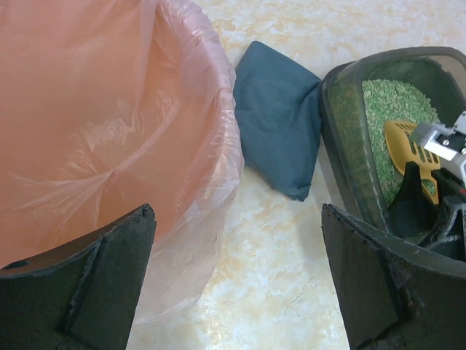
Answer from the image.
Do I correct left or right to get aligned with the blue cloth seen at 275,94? right
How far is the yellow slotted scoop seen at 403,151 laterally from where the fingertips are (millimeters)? 244 millimeters to the right
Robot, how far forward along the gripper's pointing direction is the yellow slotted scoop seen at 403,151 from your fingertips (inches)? ~8.6 inches
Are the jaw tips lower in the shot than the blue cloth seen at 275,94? yes
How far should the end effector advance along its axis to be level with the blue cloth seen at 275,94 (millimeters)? ~317 millimeters
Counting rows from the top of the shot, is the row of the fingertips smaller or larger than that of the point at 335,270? smaller
